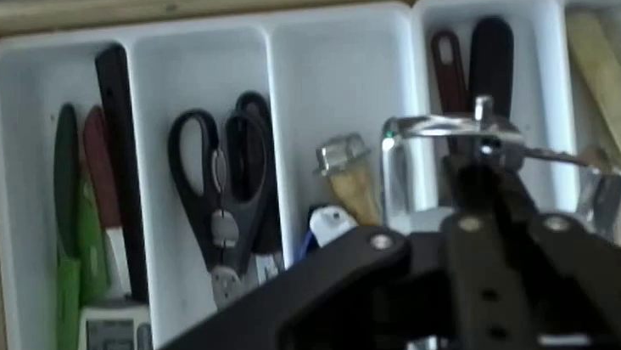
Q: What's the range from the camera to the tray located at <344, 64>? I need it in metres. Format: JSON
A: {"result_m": 0.438}
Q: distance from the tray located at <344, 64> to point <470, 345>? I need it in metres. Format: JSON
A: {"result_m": 0.365}
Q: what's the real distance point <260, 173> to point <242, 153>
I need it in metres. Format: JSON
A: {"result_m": 0.020}
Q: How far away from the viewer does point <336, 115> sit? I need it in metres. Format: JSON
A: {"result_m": 0.439}
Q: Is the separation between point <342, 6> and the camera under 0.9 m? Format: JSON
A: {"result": true}
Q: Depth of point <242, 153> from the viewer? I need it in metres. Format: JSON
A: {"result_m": 0.436}
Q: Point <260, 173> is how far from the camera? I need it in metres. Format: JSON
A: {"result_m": 0.430}
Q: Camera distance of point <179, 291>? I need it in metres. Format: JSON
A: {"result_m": 0.455}
